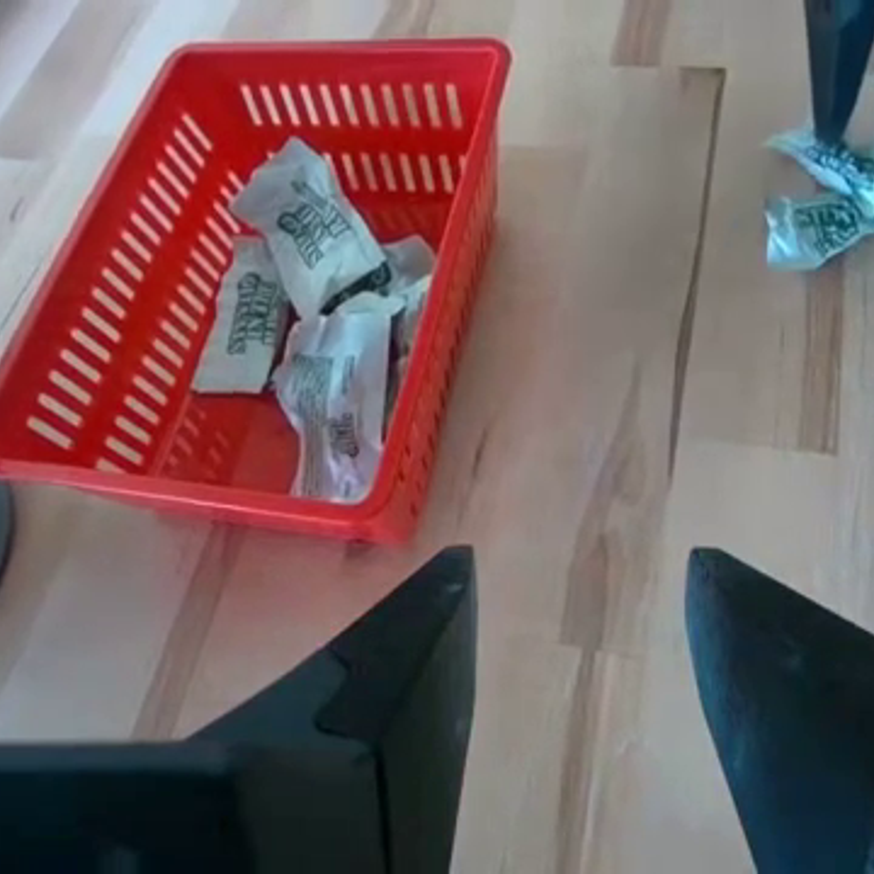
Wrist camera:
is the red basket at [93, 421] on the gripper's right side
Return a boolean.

False

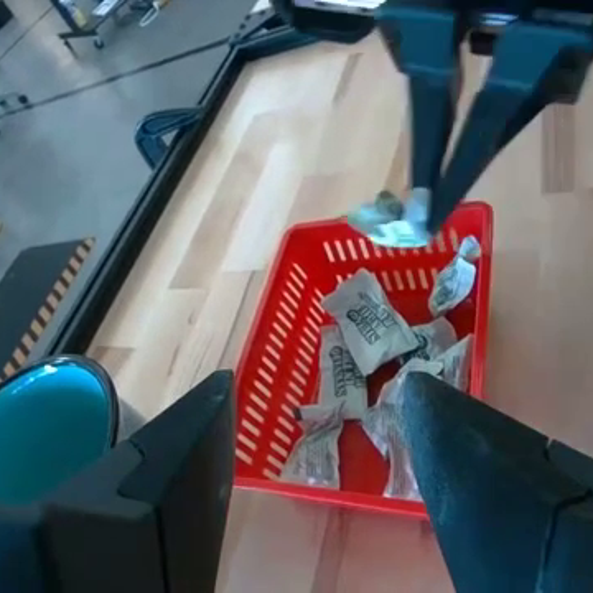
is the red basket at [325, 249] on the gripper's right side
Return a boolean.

True

